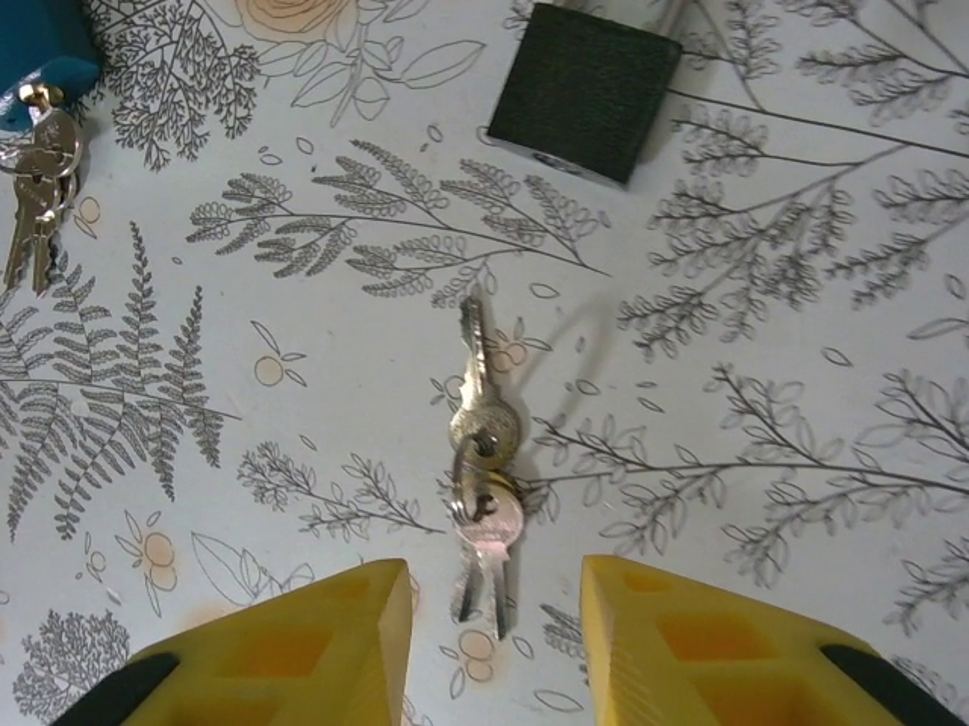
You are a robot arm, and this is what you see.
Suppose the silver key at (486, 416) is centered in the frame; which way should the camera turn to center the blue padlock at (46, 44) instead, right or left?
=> left
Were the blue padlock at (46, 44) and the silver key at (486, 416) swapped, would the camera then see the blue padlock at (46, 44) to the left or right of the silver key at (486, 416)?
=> right
